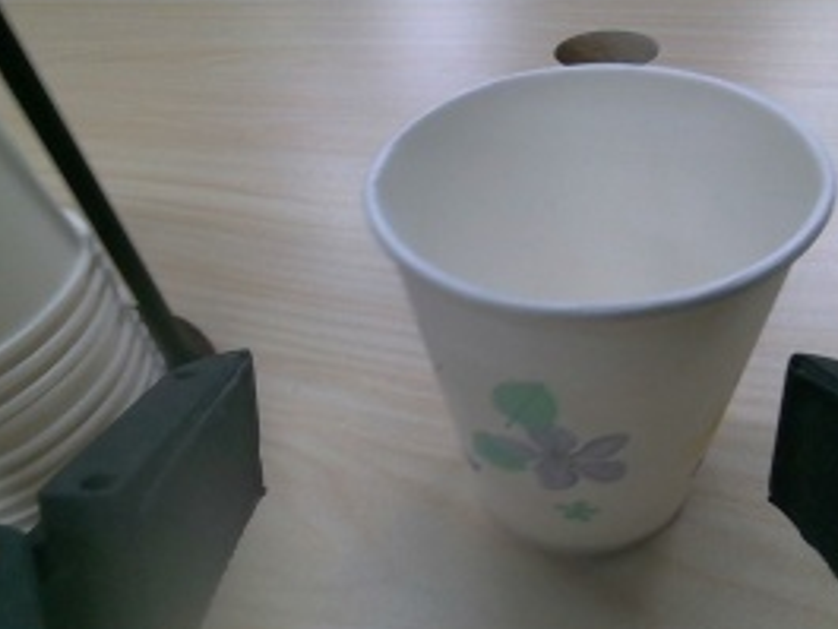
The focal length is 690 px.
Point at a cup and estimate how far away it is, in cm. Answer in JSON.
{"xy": [596, 200], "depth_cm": 14.7}
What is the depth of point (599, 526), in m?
0.138
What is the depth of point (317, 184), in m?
0.272
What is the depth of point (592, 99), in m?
0.136
